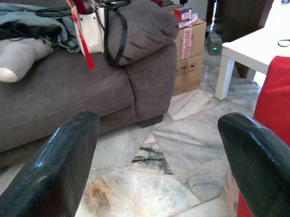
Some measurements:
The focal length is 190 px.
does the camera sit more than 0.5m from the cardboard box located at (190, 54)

yes

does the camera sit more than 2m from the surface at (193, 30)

no

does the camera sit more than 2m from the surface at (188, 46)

no

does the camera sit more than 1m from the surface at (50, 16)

no

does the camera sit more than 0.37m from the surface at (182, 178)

yes

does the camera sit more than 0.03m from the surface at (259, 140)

yes

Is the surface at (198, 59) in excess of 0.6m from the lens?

yes

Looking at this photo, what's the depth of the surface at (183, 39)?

about 0.942m

